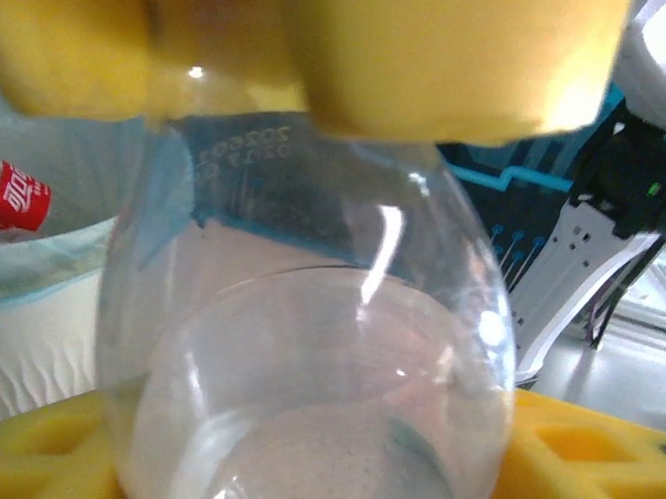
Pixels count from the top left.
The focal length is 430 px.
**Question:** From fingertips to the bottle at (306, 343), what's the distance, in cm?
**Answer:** 3.5

